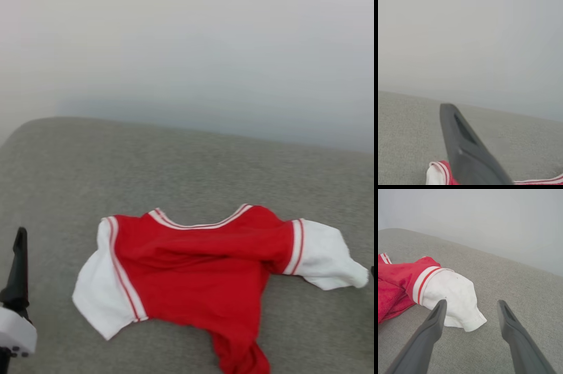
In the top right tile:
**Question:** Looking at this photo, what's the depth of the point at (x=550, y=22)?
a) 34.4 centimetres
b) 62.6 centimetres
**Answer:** b) 62.6 centimetres

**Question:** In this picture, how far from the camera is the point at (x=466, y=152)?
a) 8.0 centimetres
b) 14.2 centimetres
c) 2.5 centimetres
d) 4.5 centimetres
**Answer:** a) 8.0 centimetres

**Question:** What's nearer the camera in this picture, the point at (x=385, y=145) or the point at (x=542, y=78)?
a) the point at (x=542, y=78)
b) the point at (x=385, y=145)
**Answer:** b) the point at (x=385, y=145)

